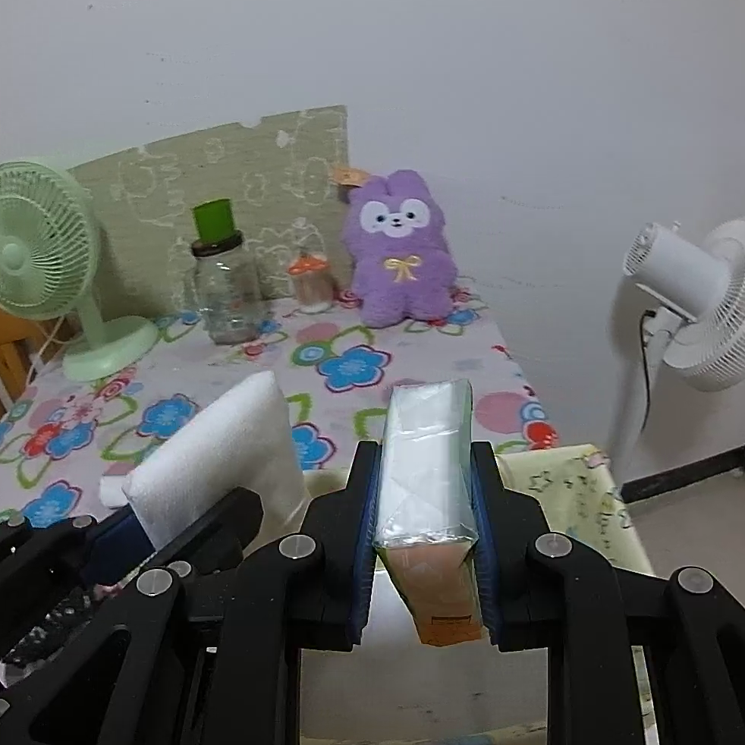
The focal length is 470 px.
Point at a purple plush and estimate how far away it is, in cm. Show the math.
Position in the image: (394, 237)
Edge pixels: (354, 257), (445, 239)
Span in the image = √((445 - 354)² + (257 - 239)²) = 93 px
Actual span ≈ 12.5 cm
Distance = focal length · actual span / span in the image = 470 · 12.5 / 93 = 63.2 cm
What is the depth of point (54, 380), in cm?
54.7
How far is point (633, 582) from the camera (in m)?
0.07
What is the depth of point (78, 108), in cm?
52.3
